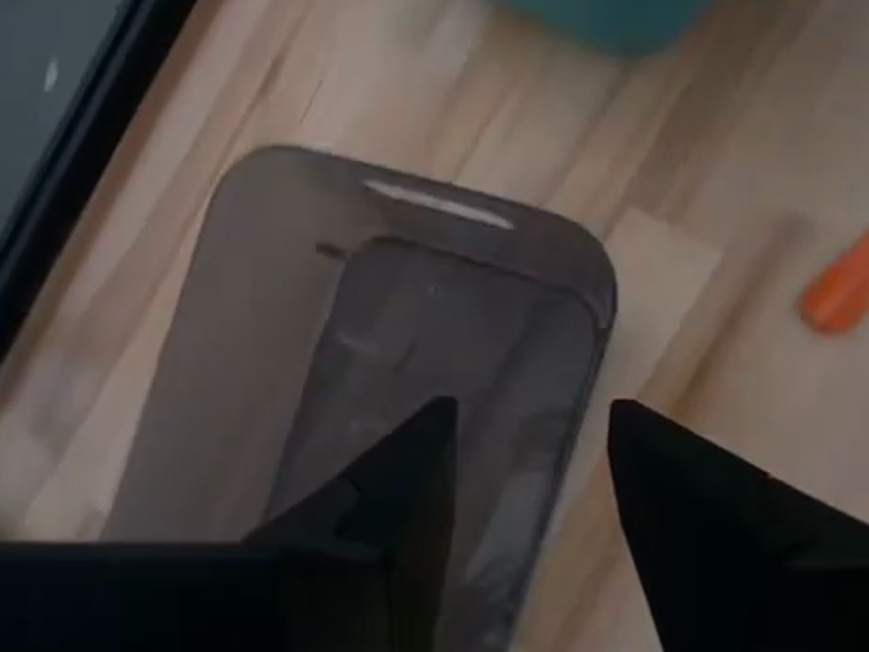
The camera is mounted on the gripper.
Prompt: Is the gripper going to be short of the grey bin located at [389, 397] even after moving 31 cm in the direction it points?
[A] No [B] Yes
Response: [A]

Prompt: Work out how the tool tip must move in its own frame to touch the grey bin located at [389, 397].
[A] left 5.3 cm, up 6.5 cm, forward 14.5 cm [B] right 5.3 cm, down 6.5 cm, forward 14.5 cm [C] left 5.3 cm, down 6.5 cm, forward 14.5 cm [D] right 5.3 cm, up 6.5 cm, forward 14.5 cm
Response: [C]

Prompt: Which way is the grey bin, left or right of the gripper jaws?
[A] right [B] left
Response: [B]

